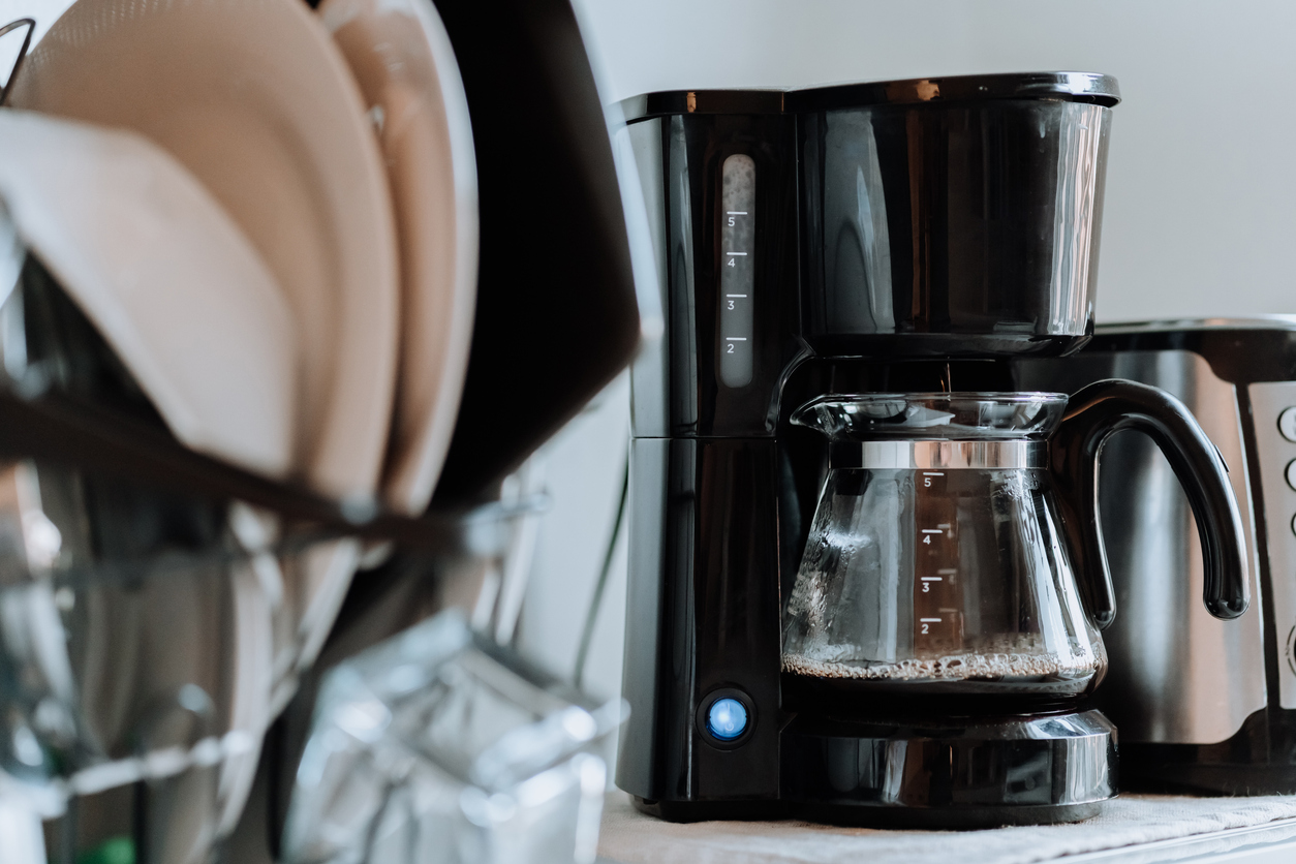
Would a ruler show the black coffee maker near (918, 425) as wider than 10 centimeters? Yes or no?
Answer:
yes
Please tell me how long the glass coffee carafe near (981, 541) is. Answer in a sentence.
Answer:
End to end, the glass coffee carafe near (981, 541) spans about 17.2 centimeters.
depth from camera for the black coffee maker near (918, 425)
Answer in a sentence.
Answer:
The camera is separated from the black coffee maker near (918, 425) by 67.7 centimeters.
